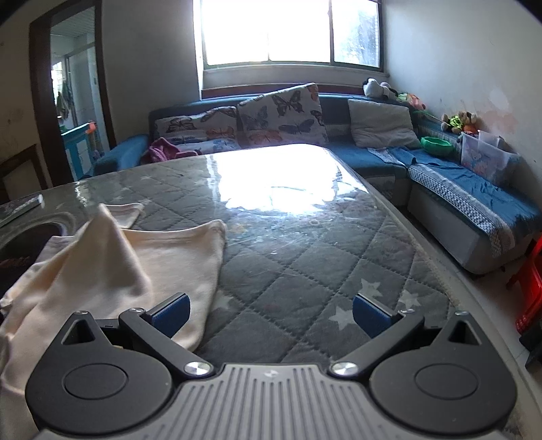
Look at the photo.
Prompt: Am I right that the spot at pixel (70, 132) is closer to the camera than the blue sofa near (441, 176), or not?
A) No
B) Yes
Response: A) No

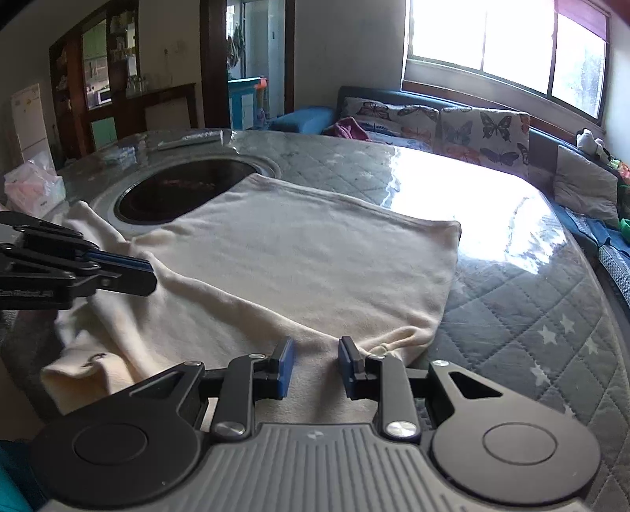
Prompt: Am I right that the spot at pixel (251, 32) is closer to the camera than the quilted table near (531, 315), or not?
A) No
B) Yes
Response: A) No

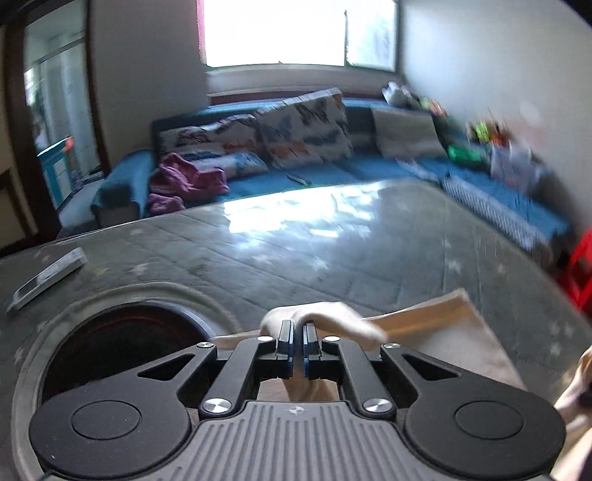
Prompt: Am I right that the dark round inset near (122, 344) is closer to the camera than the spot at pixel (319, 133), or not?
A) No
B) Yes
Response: B) Yes

